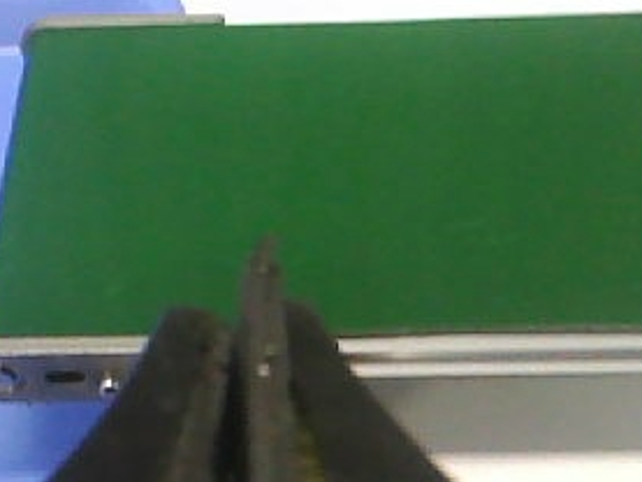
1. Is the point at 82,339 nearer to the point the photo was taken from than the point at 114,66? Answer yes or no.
Yes
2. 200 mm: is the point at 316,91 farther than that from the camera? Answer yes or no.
Yes
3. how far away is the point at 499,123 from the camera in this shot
403 mm
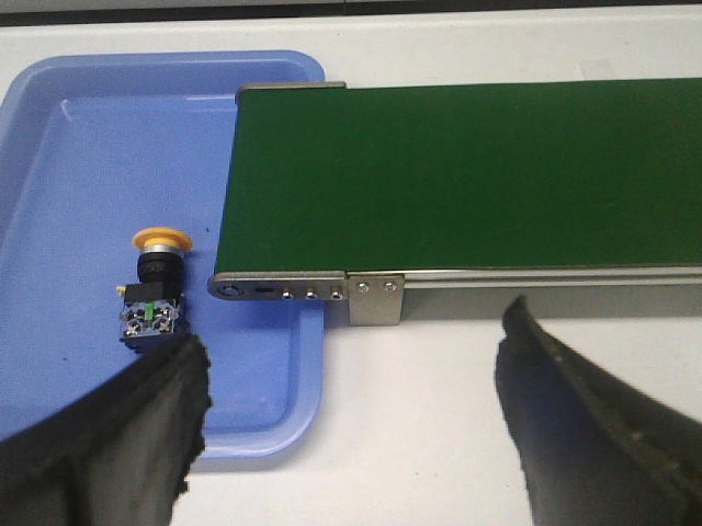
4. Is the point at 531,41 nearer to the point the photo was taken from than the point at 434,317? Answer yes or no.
No
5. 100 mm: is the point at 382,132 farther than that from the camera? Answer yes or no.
Yes
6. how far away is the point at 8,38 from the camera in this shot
526 mm
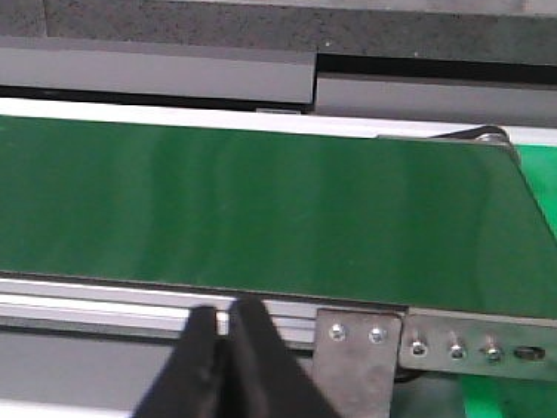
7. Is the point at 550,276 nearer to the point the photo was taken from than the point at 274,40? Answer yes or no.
Yes
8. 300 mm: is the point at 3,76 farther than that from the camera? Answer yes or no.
Yes
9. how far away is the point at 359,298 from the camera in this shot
299 mm
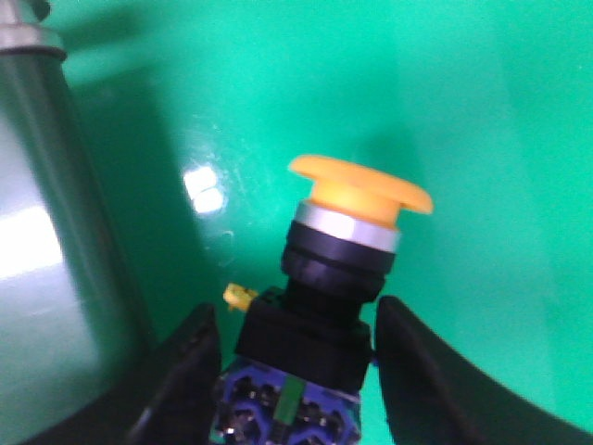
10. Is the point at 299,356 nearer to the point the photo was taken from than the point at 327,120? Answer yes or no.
Yes
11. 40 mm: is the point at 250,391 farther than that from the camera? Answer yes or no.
Yes
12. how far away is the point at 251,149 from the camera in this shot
176 mm
